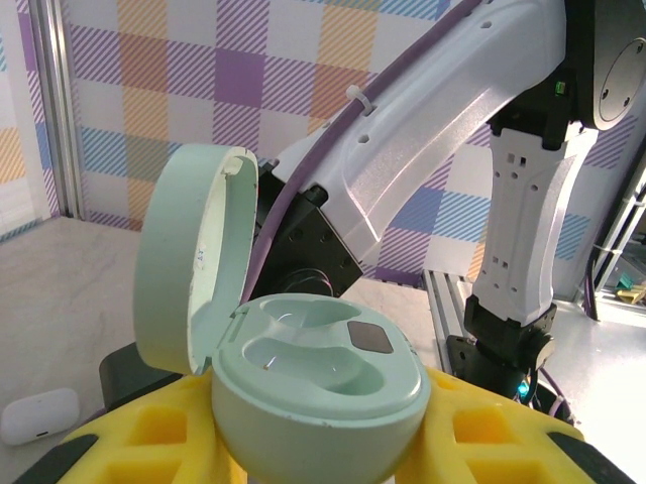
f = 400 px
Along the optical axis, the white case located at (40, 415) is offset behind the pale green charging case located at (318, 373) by 28 centimeters.
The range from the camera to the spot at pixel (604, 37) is 22 centimeters.
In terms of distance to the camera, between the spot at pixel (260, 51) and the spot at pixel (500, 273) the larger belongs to the spot at pixel (260, 51).
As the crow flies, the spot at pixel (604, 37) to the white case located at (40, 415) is 51 centimeters.
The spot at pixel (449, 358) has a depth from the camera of 54 centimeters.
